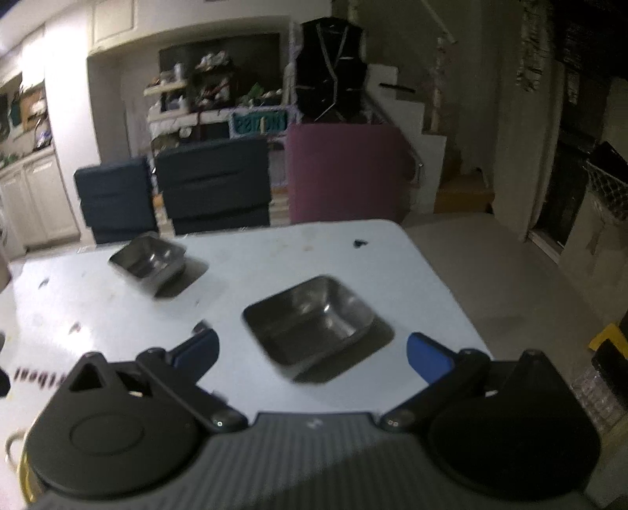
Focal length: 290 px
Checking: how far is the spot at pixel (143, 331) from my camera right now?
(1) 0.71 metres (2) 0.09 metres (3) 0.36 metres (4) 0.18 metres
(3) 0.36 metres
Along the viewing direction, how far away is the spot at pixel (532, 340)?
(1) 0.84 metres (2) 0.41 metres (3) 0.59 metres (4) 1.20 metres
(4) 1.20 metres
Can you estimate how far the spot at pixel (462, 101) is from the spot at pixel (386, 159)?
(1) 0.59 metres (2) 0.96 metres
(2) 0.96 metres
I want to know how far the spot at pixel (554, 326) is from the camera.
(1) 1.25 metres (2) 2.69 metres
(1) 1.25 metres
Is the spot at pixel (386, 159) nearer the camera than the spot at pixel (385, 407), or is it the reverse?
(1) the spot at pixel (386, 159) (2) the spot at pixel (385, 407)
(2) the spot at pixel (385, 407)
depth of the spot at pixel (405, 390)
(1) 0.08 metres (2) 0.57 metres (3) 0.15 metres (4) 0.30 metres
(4) 0.30 metres
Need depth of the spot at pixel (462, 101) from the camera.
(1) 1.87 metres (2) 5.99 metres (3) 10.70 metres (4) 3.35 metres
(1) 1.87 metres
